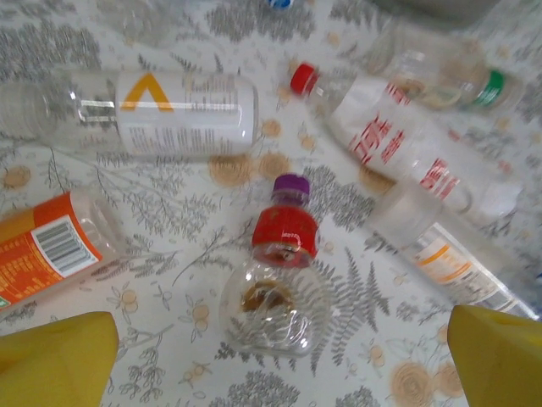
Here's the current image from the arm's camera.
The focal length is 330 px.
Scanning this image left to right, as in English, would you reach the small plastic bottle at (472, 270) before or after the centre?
after
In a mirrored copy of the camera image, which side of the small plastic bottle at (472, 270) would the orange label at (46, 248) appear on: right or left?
right
